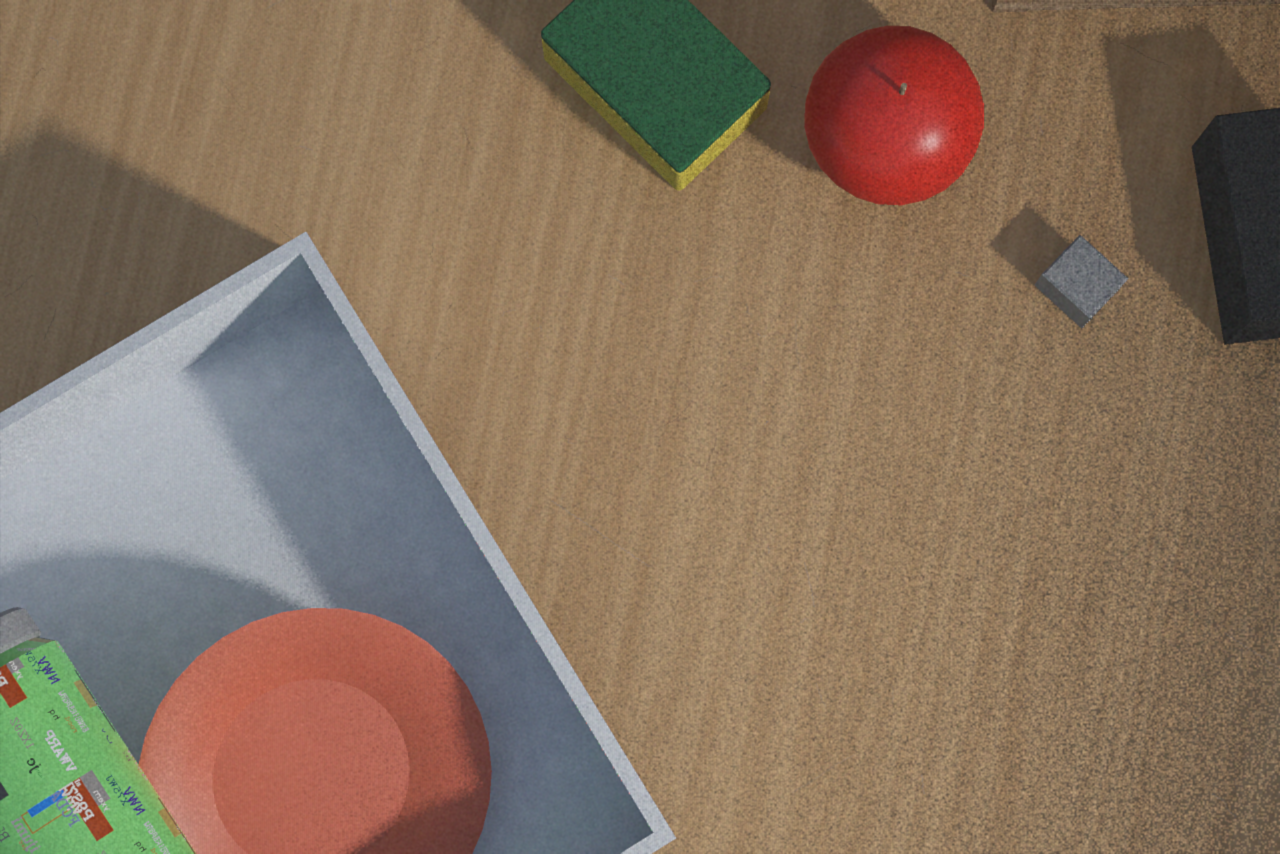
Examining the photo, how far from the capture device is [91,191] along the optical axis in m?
1.196

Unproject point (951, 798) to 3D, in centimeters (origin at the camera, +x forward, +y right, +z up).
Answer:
(115.2, 13.7, -16.3)

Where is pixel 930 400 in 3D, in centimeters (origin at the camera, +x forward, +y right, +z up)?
(118.0, 13.1, 1.2)

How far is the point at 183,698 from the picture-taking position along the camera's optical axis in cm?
109.6

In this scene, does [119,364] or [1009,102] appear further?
[1009,102]

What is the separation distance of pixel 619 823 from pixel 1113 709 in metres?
0.224

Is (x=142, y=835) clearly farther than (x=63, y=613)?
No

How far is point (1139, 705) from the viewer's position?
1.158 meters

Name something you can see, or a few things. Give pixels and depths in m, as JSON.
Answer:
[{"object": "sponge", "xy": [658, 78], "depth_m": 1.164}]

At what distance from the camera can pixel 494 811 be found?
1.148m

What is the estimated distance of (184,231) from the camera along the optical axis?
3.915 ft

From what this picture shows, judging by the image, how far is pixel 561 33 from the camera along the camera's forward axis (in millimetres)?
1168

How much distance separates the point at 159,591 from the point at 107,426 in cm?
7.9

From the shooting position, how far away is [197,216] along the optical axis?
1.194m

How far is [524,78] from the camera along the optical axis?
1204 mm

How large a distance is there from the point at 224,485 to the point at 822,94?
0.317 m

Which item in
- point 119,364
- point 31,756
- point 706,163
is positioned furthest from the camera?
point 706,163

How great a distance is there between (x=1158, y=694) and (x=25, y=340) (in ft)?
1.746
